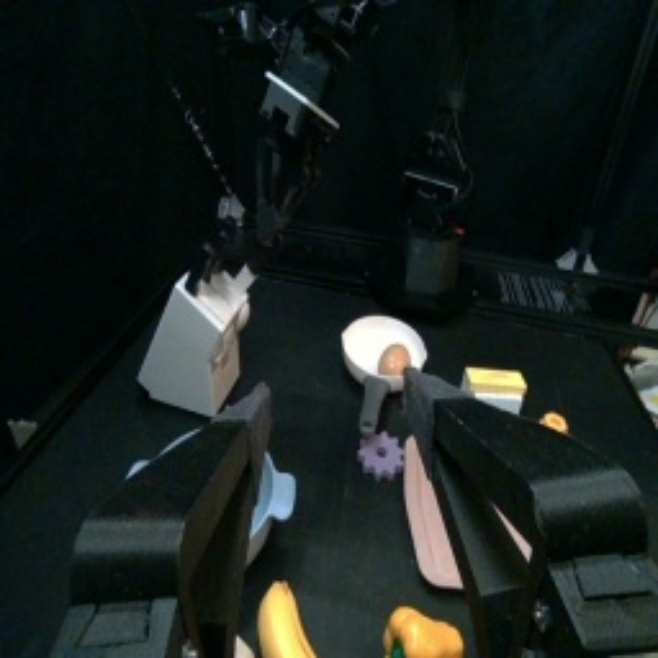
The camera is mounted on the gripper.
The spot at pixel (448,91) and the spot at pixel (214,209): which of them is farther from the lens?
That would be the spot at pixel (214,209).
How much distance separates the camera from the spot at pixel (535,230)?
I'd estimate 926 mm.
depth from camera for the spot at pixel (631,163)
Looks like 839 mm.
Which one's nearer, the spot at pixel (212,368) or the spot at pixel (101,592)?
The spot at pixel (101,592) is closer.
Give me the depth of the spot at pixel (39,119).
Roughly 438 mm from the viewpoint.
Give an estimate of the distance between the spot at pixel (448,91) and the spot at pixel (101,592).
The distance is about 709 mm.
